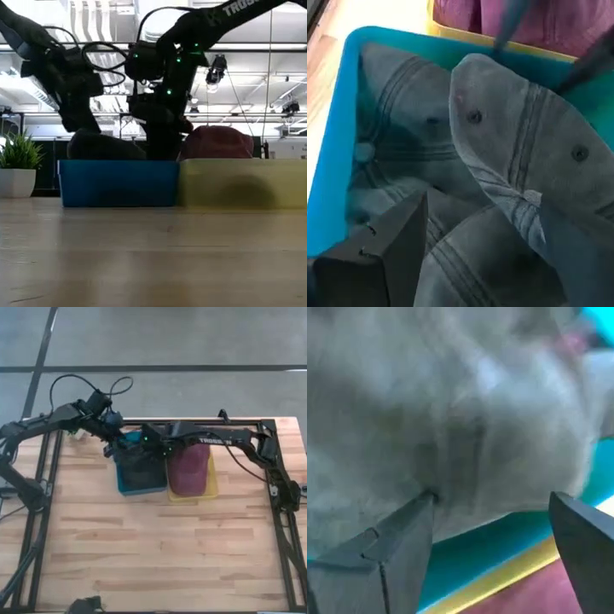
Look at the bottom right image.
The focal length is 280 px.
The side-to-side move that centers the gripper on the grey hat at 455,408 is 0.6 inches to the left.
